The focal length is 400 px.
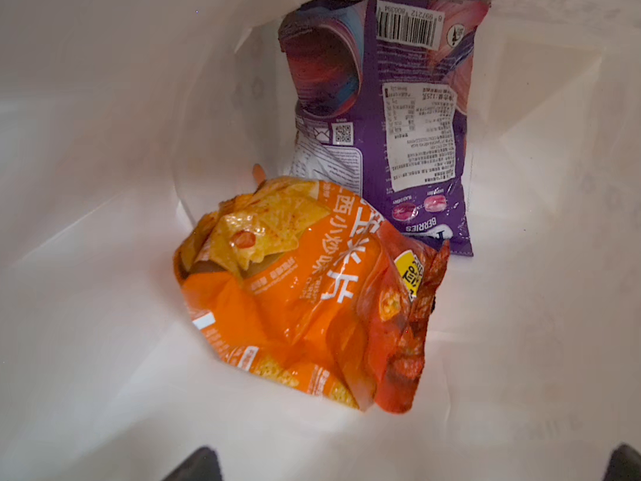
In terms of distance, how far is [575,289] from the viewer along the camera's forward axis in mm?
236

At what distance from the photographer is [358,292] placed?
184 millimetres

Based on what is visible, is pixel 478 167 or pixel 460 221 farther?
pixel 478 167

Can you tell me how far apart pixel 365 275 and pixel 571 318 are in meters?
0.145

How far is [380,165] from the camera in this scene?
242 mm

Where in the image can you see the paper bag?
[32,261]

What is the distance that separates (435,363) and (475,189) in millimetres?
149

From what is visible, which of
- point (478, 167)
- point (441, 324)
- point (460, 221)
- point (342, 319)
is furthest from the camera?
point (478, 167)

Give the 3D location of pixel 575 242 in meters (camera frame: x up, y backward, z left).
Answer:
(-0.002, -0.262, -0.190)

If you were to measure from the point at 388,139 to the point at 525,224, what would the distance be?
12.8 centimetres

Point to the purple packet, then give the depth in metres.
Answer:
(399, 109), 0.236 metres

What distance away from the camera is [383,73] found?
0.754 ft

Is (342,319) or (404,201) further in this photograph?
(404,201)

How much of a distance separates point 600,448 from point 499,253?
12.6 cm

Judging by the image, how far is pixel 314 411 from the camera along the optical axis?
0.202 m

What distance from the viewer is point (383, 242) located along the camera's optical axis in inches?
7.52

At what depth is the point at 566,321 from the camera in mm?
223

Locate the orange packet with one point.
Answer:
(301,298)

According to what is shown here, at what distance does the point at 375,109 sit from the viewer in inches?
9.26

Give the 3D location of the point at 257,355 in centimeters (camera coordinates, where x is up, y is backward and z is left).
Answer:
(-4.8, -18.9, 2.6)
